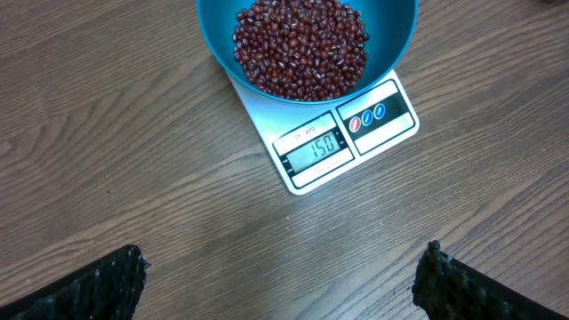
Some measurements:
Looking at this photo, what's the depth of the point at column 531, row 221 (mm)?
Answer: Close to 304 millimeters.
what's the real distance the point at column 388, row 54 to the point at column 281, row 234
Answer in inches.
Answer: I'd say 7.7 inches.
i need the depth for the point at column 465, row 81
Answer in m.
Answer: About 0.317 meters.
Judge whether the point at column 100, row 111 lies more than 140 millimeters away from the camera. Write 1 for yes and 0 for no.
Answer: 1
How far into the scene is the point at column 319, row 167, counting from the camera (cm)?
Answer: Maybe 29.0 centimeters.
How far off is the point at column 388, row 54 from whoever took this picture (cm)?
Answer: 23.7 centimeters.
